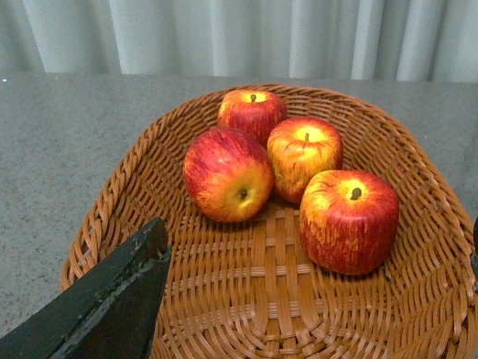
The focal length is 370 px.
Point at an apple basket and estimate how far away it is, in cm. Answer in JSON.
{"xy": [281, 305], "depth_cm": 24.0}
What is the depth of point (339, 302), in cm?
23.9
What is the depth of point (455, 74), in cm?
64.7
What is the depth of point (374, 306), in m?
0.23
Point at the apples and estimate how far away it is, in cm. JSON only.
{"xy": [350, 216], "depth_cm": 23.1}
